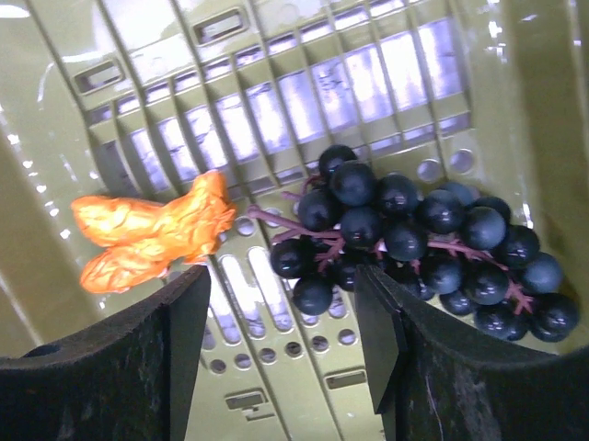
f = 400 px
Compute the depth of the surface at (465, 50) in camera coordinates.
0.172 m
Compute the depth of the surface at (17, 307) in camera coordinates.
0.190 m
Compute the depth of the surface at (583, 185) in camera coordinates.
0.151 m
Compute the depth of the surface at (525, 252) in camera coordinates.
0.161 m
Compute the depth of the surface at (270, 84) in camera coordinates.
0.186 m
Compute the depth of the surface at (43, 310) in camera coordinates.
0.200 m
How far into the scene is the surface at (127, 327), counting from the camera?
0.087 m
